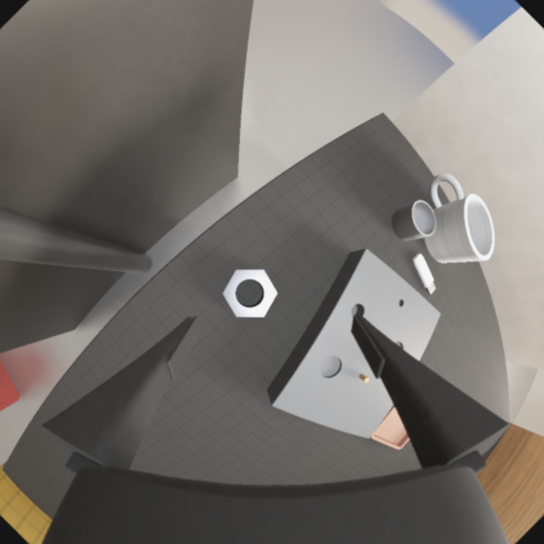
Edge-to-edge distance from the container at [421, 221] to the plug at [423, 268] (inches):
0.8 inches
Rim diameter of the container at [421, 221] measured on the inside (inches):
1.4 inches
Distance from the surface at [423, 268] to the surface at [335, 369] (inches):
6.3 inches
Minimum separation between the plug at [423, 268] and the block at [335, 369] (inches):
0.9 inches
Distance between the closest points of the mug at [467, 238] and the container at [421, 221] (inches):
0.6 inches
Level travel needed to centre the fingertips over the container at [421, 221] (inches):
7.6 inches
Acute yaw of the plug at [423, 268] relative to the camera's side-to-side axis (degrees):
55 degrees
